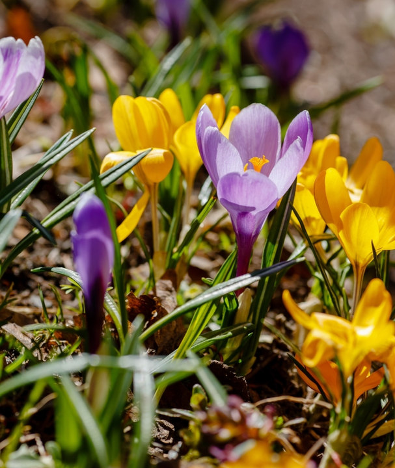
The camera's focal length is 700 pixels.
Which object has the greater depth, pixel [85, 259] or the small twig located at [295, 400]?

the small twig located at [295, 400]

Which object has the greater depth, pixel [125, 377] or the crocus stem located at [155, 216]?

the crocus stem located at [155, 216]

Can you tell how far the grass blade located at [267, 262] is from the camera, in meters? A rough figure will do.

0.30 meters

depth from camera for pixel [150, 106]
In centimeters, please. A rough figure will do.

31 centimeters

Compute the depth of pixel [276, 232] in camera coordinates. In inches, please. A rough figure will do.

12 inches

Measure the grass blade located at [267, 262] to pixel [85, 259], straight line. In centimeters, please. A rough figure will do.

9 centimeters

